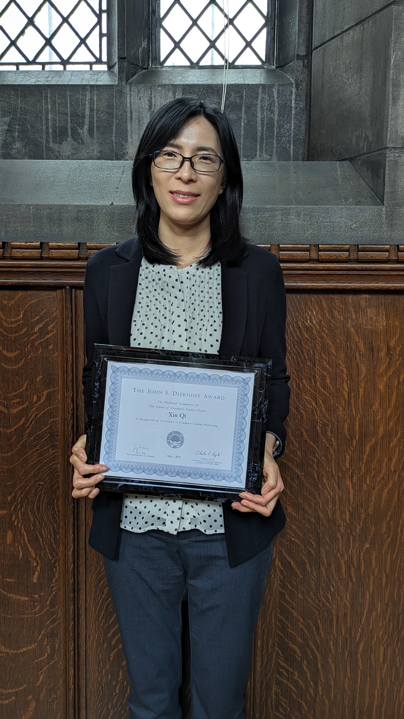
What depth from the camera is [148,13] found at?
6.36 ft

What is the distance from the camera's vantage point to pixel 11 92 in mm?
1818

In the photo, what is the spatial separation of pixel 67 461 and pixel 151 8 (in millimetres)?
1695

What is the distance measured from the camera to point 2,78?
6.14 ft

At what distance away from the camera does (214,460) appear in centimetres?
105

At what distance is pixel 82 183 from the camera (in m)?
1.62

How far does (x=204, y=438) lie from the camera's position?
1.05 m

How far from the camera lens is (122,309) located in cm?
112

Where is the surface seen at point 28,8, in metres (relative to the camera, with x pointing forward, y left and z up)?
(1.98, 0.67, 1.35)

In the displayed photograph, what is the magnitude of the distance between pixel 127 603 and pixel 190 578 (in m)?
0.16

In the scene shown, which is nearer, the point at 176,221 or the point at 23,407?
the point at 176,221

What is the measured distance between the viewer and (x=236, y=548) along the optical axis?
109 centimetres

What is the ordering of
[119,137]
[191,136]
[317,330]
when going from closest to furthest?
[191,136], [317,330], [119,137]

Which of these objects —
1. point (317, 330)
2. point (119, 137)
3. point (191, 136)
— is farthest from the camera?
point (119, 137)

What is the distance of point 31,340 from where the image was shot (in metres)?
1.53

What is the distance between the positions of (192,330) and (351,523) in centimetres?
86

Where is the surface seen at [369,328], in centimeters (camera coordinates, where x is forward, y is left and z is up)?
(153, -50, 9)

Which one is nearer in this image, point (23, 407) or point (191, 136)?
point (191, 136)

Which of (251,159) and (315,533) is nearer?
(315,533)

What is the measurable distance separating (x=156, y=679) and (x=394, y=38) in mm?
1820

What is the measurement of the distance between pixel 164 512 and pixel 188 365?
0.32 m

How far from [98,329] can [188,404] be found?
0.96 ft

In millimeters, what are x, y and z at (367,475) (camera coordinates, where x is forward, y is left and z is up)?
(1556, -503, -352)
